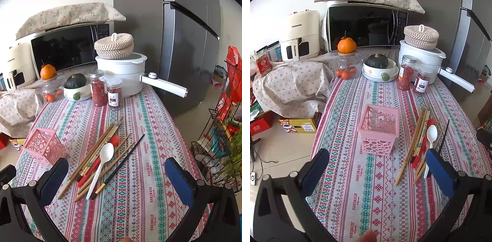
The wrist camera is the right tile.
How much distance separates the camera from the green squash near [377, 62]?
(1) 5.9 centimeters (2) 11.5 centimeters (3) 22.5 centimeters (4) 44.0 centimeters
4
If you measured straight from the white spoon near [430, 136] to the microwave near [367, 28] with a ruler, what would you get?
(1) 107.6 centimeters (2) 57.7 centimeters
2
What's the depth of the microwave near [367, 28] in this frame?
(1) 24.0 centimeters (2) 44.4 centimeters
2
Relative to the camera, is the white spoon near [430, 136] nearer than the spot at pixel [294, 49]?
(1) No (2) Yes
2
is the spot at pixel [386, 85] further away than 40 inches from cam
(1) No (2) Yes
1
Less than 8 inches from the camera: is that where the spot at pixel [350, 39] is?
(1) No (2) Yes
1
